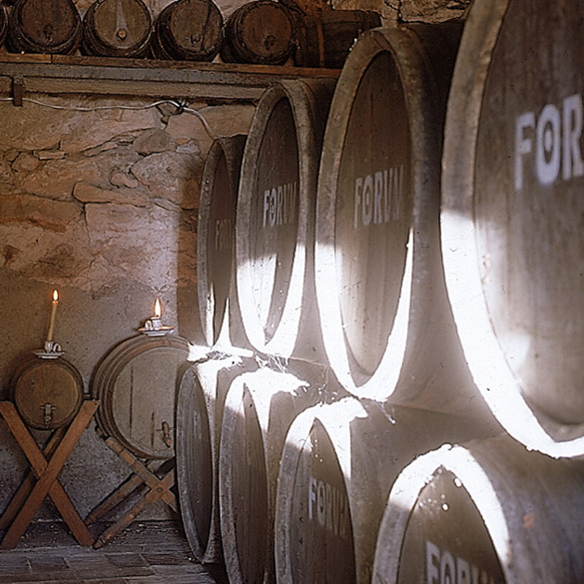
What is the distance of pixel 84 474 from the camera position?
5.09m

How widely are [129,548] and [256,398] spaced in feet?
6.17

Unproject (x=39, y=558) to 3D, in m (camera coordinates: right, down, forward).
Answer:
(-1.18, 1.24, 4.40)

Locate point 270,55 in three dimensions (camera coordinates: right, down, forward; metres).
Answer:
(-0.11, -1.21, 4.90)

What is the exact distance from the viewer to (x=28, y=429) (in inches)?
196

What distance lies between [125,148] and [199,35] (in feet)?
2.44

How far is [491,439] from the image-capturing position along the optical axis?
1.55 meters

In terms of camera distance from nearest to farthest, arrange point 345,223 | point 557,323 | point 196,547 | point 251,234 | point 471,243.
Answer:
1. point 557,323
2. point 471,243
3. point 345,223
4. point 251,234
5. point 196,547

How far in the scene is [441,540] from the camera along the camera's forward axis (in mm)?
1647

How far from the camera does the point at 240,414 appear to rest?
3402 millimetres

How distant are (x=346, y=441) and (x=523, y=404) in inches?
33.4

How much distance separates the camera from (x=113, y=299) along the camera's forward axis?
5140 millimetres

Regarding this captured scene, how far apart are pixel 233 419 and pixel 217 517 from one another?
2.24 ft

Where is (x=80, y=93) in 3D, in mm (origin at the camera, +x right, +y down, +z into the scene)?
(-1122, -1055, 5072)

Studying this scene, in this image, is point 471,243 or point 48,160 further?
point 48,160

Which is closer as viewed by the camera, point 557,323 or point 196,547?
point 557,323

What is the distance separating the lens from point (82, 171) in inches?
201

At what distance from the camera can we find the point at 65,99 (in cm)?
506

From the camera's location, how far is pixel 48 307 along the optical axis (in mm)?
5084

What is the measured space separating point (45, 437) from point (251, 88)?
2.13 m

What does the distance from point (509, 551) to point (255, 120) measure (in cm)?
240

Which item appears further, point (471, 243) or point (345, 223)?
point (345, 223)

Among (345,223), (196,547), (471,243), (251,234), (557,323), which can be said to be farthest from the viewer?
(196,547)
